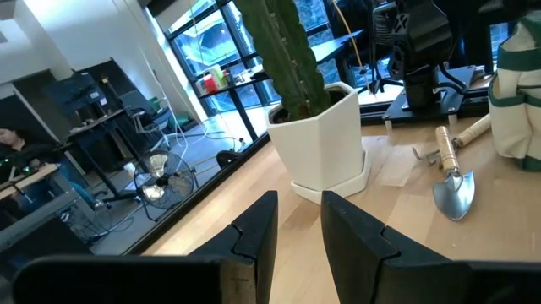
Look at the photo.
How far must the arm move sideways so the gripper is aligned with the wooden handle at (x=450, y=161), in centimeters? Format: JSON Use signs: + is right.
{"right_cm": 21.7}
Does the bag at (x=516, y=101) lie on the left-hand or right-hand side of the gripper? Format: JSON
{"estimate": "right"}
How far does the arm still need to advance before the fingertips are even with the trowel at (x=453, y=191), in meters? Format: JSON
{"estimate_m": 0.190}
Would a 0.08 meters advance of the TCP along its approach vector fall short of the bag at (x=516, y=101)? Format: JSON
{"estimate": true}
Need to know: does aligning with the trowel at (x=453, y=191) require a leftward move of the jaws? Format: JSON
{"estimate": false}
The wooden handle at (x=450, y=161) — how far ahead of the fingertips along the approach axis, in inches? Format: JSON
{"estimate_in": 9.1}
